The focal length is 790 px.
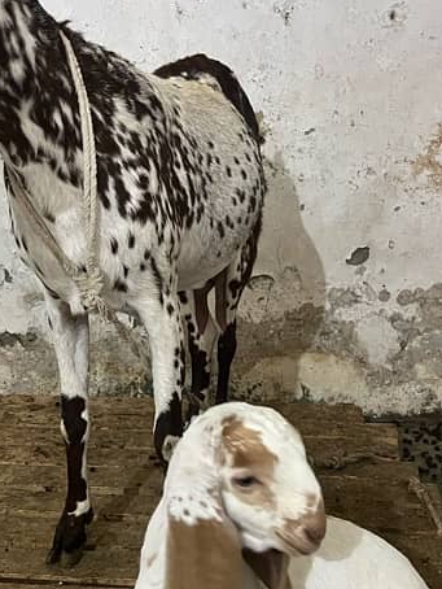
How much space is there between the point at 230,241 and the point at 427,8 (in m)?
1.33

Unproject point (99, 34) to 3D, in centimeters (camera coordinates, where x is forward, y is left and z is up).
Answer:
(298, 44, 94)

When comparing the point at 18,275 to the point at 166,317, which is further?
the point at 18,275

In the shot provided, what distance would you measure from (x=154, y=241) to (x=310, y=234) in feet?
4.95

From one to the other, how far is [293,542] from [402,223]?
7.57 ft

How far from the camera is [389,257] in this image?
306 centimetres

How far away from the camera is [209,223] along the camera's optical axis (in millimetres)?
1985

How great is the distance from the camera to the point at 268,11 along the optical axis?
292 cm

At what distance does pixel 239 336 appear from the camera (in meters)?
3.13

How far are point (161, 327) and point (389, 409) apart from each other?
5.80 ft

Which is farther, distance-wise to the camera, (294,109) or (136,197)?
(294,109)

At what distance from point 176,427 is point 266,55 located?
172 centimetres

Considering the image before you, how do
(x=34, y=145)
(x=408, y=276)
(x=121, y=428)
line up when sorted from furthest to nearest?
(x=408, y=276), (x=121, y=428), (x=34, y=145)

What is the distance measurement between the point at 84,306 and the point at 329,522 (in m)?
0.73

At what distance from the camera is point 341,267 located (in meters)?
3.08

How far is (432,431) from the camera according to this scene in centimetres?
308

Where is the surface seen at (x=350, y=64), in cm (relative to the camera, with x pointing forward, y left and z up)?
(294, -47, 82)

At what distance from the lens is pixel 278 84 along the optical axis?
297cm

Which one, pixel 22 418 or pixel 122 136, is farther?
pixel 22 418

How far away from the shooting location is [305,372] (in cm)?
317

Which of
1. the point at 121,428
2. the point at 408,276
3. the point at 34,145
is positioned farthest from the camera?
the point at 408,276

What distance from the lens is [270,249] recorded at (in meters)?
3.07

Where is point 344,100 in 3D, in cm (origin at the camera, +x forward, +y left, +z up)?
(296, -45, 70)
